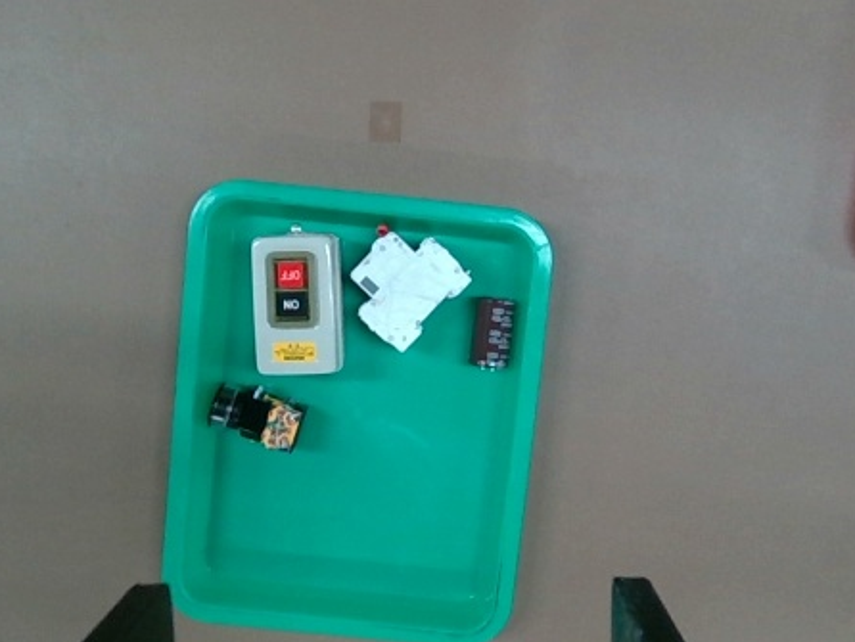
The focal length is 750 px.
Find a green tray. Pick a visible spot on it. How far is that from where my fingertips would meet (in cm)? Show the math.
Where the fingertips would meet: pixel (396, 593), depth ~ 16.4 cm
Green tray: pixel (380, 529), depth ~ 57.8 cm
Forward = object depth - fingertip depth = 57.8 - 16.4 = 41.4 cm
Right of the fingertips ~ -3.8 cm
Down from the fingertips ~ 10.7 cm
Distance = sqrt(forward**2 + right**2 + down**2) = sqrt(41.4**2 + (-3.8)**2 + 10.7**2) = 42.9 cm
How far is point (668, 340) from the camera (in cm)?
56.5
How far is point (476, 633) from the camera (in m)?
0.561
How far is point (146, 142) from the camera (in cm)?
55.0
